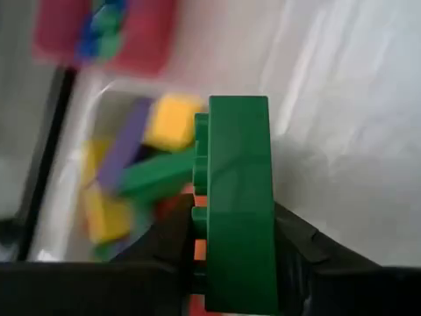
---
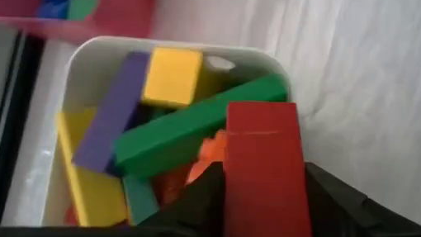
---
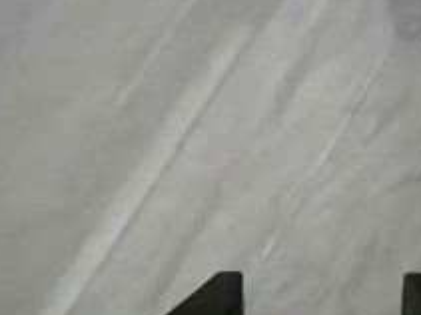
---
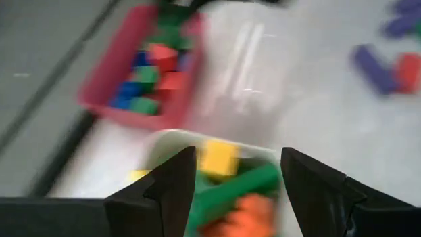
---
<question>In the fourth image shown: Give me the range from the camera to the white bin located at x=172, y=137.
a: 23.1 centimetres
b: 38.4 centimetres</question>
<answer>a</answer>
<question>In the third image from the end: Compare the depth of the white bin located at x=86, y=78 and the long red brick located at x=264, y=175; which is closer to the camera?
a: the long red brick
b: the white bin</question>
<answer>a</answer>
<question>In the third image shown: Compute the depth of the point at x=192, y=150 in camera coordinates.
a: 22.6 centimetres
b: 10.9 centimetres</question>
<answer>a</answer>
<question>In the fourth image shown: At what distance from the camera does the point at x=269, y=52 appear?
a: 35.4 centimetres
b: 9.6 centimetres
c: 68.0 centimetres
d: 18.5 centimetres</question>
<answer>a</answer>
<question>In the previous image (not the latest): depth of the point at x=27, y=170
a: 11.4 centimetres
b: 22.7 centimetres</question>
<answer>b</answer>
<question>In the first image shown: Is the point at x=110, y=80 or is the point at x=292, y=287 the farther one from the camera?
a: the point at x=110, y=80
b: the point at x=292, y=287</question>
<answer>a</answer>
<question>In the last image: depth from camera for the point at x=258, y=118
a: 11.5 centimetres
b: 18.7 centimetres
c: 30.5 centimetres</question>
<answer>c</answer>
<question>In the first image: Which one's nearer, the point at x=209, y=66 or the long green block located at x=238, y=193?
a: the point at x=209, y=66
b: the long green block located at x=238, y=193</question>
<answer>b</answer>
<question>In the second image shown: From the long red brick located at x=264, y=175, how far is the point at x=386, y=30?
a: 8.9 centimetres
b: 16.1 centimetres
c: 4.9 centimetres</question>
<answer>b</answer>
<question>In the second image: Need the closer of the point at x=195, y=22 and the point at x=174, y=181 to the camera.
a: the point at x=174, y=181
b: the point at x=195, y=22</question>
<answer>a</answer>
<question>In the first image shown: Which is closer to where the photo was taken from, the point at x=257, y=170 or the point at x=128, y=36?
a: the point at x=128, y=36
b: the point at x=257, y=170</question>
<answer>b</answer>
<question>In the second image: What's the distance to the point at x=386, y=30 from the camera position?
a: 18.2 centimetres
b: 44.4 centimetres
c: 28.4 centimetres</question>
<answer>a</answer>
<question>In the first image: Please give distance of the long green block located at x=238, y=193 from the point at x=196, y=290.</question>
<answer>2.9 centimetres.</answer>
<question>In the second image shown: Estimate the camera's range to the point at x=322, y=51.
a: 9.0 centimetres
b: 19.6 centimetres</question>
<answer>b</answer>
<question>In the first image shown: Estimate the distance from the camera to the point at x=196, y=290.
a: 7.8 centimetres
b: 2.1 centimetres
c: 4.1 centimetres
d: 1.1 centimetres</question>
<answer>a</answer>
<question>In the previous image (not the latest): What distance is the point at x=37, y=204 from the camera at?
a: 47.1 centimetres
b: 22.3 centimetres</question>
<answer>b</answer>
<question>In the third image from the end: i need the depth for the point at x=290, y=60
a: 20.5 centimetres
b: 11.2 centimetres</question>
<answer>a</answer>
